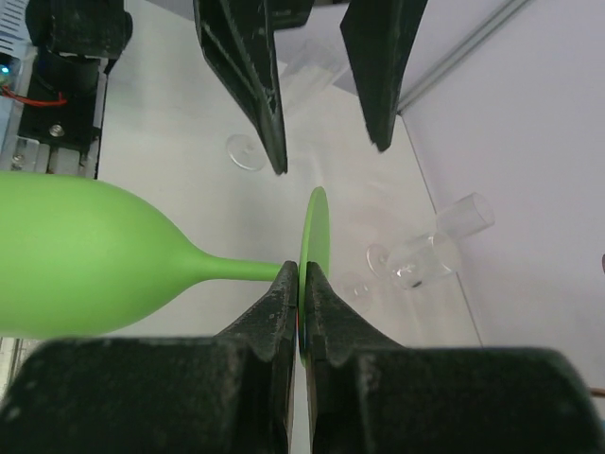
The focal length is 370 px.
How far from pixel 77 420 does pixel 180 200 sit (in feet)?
1.59

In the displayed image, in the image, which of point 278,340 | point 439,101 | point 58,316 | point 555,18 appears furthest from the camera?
point 439,101

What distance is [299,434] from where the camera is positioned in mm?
443

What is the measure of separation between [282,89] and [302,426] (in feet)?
1.42

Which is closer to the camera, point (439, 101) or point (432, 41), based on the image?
point (432, 41)

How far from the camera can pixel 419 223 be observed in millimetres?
814

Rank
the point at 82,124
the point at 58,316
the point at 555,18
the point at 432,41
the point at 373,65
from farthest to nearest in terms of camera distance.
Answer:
the point at 432,41
the point at 555,18
the point at 82,124
the point at 373,65
the point at 58,316

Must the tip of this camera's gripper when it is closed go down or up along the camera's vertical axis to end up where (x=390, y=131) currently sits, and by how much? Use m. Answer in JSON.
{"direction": "up", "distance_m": 0.066}

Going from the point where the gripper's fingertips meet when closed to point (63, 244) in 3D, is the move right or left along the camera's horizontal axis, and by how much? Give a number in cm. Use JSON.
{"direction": "left", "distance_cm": 9.1}

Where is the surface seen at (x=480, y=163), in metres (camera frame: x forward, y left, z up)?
(0.832, -0.397, 0.144)

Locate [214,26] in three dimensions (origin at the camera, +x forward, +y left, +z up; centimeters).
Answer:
(17.0, 4.2, 9.2)

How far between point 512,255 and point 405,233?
0.22 meters

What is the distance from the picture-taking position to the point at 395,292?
2.175 ft

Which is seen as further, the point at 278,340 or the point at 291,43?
the point at 291,43

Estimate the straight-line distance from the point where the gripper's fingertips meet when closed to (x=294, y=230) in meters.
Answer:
0.44

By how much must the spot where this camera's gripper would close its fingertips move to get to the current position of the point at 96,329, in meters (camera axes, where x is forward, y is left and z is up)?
(0.008, 0.088, -0.027)

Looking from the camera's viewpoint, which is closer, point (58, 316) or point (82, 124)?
point (58, 316)

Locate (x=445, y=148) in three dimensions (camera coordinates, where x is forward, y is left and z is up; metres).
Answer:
(0.913, -0.348, 0.195)

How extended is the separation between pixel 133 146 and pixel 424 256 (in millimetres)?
407

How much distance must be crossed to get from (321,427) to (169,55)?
659 mm

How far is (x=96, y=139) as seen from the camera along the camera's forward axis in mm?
458

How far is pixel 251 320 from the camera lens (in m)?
0.09

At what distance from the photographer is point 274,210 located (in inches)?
22.88

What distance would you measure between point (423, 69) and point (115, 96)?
75.5cm

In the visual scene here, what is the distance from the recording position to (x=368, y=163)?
799 millimetres

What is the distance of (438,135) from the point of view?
0.94m

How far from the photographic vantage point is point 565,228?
2.222 ft
